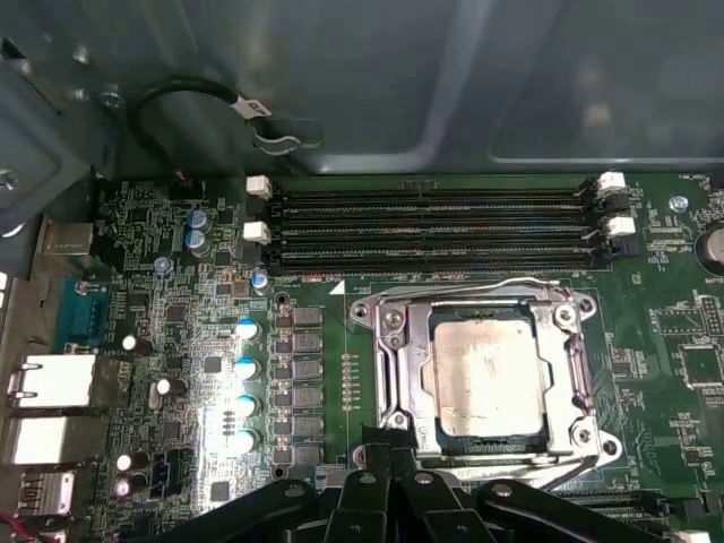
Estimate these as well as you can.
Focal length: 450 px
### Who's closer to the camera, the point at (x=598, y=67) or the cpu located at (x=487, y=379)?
the point at (x=598, y=67)

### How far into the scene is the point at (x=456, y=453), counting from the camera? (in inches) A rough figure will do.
7 in

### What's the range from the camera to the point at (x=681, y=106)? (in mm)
166 mm

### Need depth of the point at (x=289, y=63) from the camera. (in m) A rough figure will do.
0.14 m

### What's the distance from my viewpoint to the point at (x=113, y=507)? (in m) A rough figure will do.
0.16 m

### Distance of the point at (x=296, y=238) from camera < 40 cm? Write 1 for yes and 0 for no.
1

